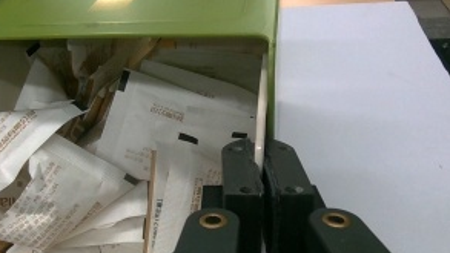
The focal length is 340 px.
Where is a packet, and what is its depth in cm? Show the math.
Pixel: (79, 183)
Edge pixels: (34, 251), (92, 155)
Size in pixels = √((92 - 34)² + (251 - 155)²) = 112 px
True size ≈ 4.5 cm
Depth = focal length · true size / size in pixels = 340 · 4.5 / 112 = 13.7 cm
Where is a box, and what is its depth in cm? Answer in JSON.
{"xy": [200, 5], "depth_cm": 10.6}
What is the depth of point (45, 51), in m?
0.171
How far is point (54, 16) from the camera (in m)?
0.118
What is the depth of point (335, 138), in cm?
24.1
